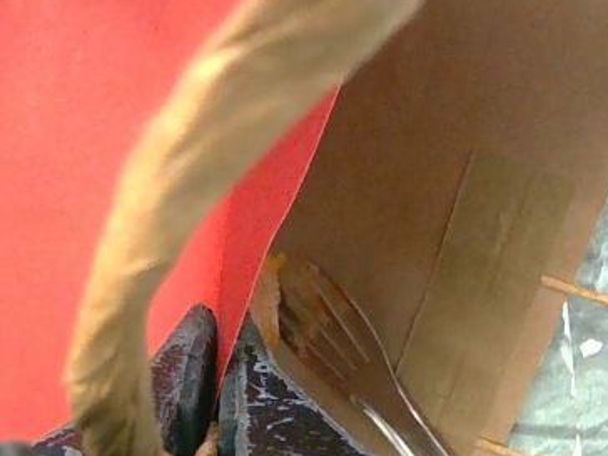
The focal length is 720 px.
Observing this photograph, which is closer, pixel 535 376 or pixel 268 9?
pixel 268 9

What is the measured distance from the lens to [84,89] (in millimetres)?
253

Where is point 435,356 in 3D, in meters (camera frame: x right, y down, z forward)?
(0.054, 0.053, 0.303)

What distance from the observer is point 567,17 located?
0.24 meters

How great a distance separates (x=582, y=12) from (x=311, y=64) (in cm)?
20.4

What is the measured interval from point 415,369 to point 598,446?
0.09 meters

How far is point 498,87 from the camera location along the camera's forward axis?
26.0 cm

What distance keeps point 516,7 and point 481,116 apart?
41 millimetres

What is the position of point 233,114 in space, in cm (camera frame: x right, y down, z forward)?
(-0.6, -1.0, 6.3)

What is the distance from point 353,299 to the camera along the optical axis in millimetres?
308

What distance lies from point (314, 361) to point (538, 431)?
99 mm

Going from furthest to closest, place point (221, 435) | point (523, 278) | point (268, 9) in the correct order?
point (523, 278)
point (221, 435)
point (268, 9)

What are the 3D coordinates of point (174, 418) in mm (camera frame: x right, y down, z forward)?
(-16, 23, 88)

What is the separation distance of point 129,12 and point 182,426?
20.4 centimetres

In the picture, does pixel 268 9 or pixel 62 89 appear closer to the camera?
pixel 268 9

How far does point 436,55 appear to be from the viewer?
0.848 feet

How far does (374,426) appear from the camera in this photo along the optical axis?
0.31m

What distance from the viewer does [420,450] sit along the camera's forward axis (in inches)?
11.92

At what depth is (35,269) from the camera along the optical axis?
0.779 ft

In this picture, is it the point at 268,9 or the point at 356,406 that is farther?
the point at 356,406

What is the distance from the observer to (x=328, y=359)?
30.8cm

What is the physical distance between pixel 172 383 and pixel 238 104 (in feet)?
0.17

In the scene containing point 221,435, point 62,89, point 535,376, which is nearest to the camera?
point 221,435
